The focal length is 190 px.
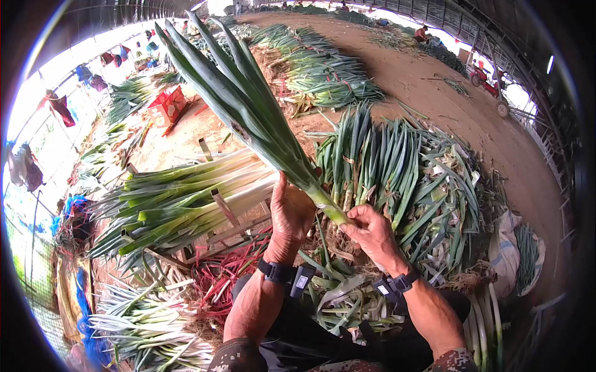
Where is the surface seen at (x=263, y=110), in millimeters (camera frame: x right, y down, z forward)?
(-63, -146, 350)

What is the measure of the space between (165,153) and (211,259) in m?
0.984

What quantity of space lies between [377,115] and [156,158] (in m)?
1.895

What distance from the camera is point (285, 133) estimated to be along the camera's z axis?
36.0 centimetres

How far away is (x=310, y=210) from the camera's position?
37.1cm

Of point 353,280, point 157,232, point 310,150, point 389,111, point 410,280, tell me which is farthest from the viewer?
point 389,111

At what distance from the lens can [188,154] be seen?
1230mm

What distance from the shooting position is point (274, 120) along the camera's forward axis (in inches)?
13.96

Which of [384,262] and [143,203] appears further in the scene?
[143,203]

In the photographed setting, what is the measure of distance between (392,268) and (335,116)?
1.299 meters

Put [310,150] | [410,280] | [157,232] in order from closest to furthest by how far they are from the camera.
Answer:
[410,280] → [157,232] → [310,150]

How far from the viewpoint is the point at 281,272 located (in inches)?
12.30

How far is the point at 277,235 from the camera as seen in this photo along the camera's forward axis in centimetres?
33.7

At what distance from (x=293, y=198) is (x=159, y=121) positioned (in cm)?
176.8

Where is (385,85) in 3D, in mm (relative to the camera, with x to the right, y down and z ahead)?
(1072, -1181, 1857)

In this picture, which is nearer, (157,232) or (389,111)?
(157,232)

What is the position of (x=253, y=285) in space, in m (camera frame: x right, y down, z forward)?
(-0.075, 0.184, 0.309)

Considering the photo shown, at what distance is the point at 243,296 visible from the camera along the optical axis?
298 mm

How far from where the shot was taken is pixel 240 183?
69.8cm

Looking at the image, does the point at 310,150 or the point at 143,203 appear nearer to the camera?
the point at 143,203

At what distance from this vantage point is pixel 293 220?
1.124 feet

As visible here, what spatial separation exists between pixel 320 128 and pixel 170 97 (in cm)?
144.2

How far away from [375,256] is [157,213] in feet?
2.141
